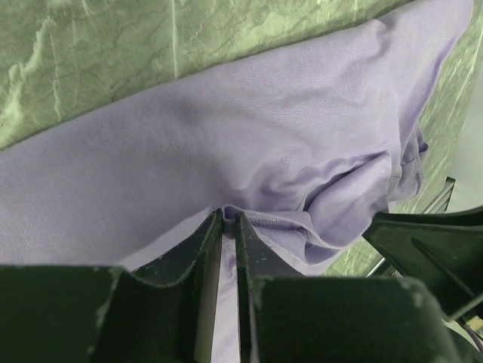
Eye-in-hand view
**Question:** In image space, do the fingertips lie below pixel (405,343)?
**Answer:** no

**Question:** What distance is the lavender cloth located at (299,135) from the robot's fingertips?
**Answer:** ~2.9 inches

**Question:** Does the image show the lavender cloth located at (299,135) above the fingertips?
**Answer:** yes

